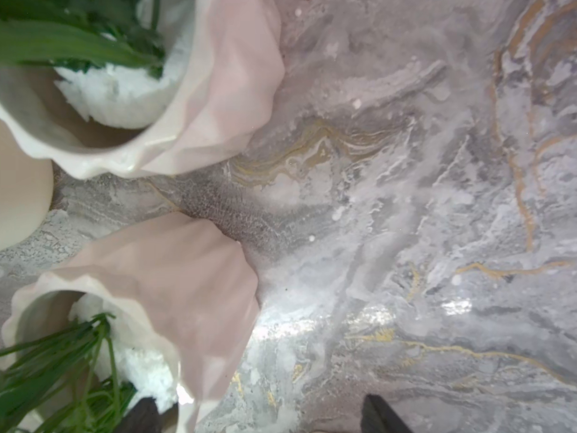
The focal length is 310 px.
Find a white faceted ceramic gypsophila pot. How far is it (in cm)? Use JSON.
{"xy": [169, 273], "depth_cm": 12.3}
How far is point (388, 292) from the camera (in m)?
0.16
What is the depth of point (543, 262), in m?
0.14
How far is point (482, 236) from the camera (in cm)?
14.3
